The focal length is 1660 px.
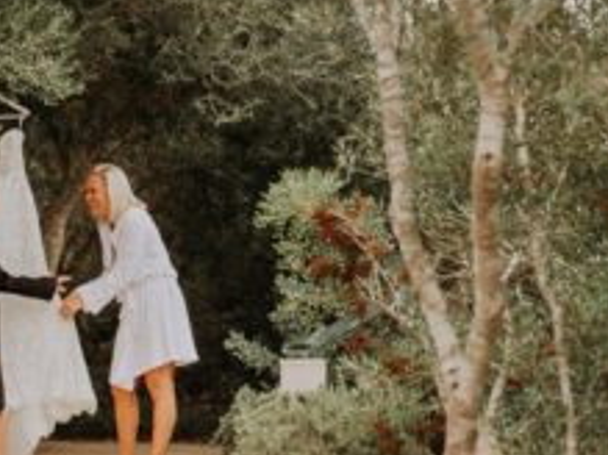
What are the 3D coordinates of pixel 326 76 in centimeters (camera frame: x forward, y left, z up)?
(1474, -20, 135)

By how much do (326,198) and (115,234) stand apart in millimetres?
3398

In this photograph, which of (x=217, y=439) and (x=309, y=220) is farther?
(x=217, y=439)

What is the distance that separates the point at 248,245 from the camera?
17320 millimetres

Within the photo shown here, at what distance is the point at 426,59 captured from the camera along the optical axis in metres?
5.30

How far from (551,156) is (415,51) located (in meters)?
0.75

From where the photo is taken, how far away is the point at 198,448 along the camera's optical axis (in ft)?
51.2

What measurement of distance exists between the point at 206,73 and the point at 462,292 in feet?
27.3

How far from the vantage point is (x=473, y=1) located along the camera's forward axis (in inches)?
156

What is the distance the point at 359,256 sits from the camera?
8.73 metres

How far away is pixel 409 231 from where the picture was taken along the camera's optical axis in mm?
4378

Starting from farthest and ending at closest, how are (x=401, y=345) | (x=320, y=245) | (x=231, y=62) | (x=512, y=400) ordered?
(x=231, y=62) > (x=320, y=245) > (x=401, y=345) > (x=512, y=400)

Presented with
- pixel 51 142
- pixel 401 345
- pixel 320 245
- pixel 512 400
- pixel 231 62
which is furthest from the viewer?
pixel 51 142

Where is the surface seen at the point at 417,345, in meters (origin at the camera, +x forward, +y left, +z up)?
(7.12, -0.49, -0.50)

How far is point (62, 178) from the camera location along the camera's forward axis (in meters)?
16.0

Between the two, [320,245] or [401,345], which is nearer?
[401,345]

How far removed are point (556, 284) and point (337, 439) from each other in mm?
3473

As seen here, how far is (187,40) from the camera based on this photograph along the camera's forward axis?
13.6 m

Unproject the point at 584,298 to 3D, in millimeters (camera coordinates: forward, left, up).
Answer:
(4859, -819, -206)

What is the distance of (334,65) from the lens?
15036 millimetres

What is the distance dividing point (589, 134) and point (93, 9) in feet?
27.1

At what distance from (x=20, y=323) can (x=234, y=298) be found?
602cm
